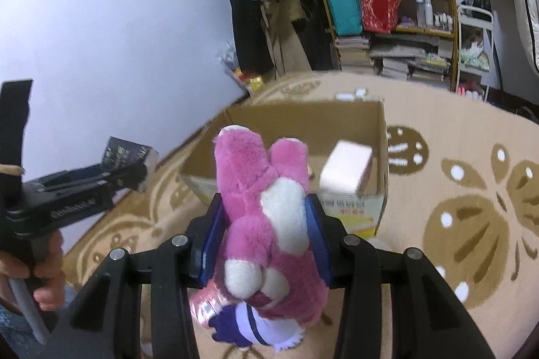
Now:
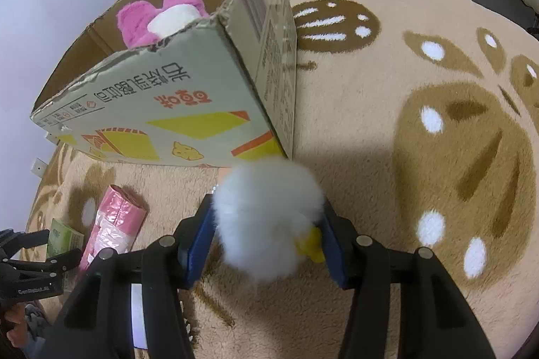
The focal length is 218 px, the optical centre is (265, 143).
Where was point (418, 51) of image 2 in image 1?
[448, 174]
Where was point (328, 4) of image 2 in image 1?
[398, 131]
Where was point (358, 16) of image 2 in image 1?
[416, 144]
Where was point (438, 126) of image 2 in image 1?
[449, 223]
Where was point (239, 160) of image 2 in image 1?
hidden
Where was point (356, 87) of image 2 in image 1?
[409, 199]
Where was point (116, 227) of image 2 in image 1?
hidden
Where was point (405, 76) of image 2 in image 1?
[436, 193]
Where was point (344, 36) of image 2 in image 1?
[406, 162]
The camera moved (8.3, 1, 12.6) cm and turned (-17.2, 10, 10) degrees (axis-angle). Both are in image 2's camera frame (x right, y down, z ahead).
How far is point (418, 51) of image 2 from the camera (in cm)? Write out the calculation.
Match in image 1: (448, 174)
Lens distortion: too large to triangulate
Depth ≈ 15.3 cm
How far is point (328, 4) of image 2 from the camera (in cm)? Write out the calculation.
Match in image 1: (398, 131)
Lens distortion: too large to triangulate
Depth ≈ 22.0 cm
